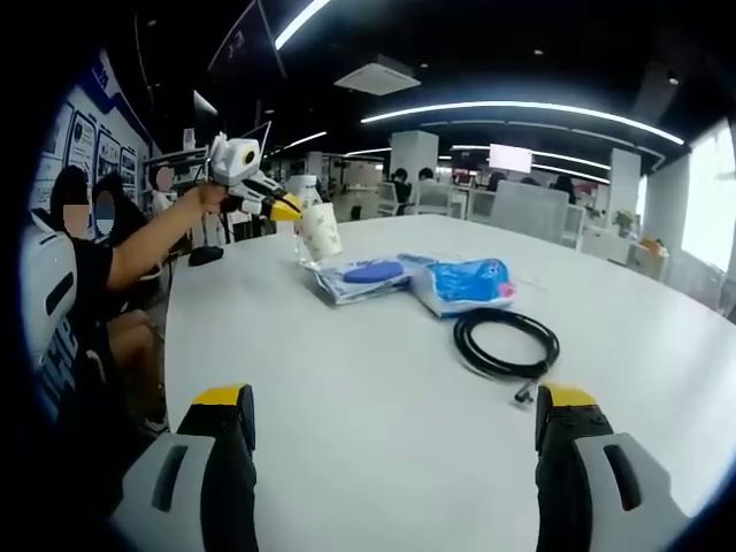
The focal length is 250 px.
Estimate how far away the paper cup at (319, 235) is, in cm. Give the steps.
Real size ≈ 8.6 cm
Edges: (313, 206), (325, 257)
Size in pixels = √((325 - 313)² + (257 - 206)²) = 52 px
Depth = focal length × real size / size in pixels = 250 × 8.6 / 52 = 41.3 cm
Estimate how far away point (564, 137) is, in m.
3.543
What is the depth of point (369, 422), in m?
0.174
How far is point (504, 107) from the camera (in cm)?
334.4
